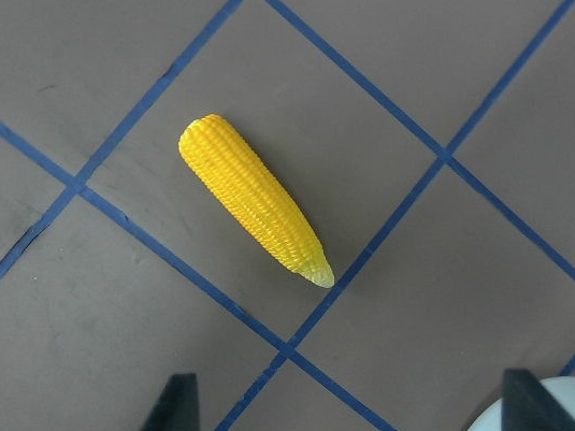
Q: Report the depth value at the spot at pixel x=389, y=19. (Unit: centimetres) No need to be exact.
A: 46
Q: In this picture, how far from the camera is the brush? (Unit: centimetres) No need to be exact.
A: not in view
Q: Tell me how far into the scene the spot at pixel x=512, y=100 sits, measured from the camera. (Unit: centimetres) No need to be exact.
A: 48
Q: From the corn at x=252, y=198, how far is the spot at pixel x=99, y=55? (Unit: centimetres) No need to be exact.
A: 19
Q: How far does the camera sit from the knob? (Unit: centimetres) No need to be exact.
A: not in frame
